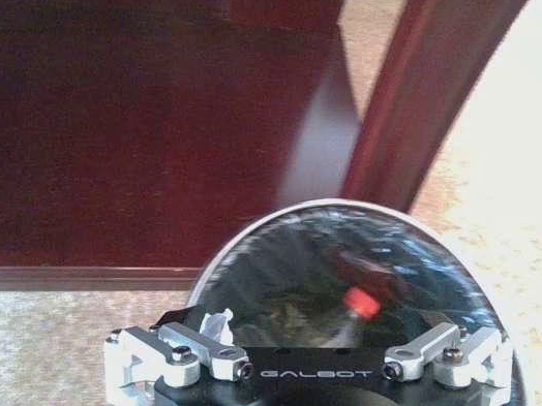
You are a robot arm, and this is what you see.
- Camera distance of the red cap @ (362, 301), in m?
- ~0.405 m.
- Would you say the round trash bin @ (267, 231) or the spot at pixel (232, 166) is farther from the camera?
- The spot at pixel (232, 166).
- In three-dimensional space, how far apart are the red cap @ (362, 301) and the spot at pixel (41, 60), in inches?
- ~21.2 in.
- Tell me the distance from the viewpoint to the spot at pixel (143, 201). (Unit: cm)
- ~49.7 cm.
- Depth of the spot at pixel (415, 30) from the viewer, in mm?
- ~281 mm.
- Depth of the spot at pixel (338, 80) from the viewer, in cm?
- ~65.3 cm.
